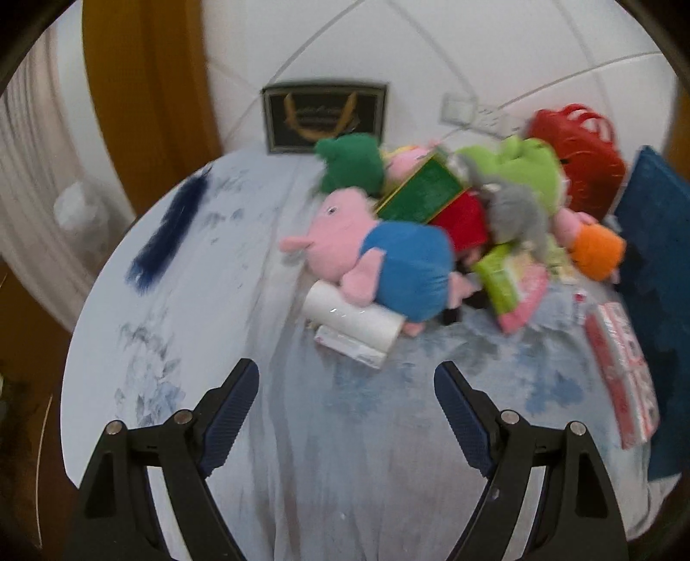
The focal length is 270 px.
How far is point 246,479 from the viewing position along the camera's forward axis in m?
0.18

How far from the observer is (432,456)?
0.20m

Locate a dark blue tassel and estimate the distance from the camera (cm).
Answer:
[166,235], 36.1 cm

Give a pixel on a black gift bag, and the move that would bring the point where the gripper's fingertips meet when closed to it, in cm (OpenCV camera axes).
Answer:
(326, 115), offset (-3.6, -41.0, 34.2)

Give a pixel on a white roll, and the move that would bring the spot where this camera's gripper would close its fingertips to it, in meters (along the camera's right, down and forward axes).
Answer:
(354,317), offset (0.011, -0.010, 0.118)

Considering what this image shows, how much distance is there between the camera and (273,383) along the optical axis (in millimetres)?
244

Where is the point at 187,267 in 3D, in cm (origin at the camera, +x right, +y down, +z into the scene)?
(-23.0, -3.6, 34.2)

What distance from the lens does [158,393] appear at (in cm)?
22.7

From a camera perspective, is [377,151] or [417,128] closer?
[377,151]

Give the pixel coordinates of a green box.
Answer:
[421,194]

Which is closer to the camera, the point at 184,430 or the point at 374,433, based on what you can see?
the point at 184,430

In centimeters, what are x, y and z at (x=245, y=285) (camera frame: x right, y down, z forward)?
(-12.5, -0.7, 32.2)

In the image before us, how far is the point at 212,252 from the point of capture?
36.1cm

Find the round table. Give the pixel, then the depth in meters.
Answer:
[216, 328], 0.283 meters

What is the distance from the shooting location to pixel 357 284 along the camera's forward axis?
0.25 m

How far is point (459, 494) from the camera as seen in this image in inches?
6.91

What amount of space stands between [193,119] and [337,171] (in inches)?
18.60

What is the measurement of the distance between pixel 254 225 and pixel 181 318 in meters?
0.19

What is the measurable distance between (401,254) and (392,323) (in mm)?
65

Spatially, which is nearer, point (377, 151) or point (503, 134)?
point (377, 151)

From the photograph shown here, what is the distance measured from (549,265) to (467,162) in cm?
21.3

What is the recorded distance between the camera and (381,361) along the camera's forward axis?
0.24m
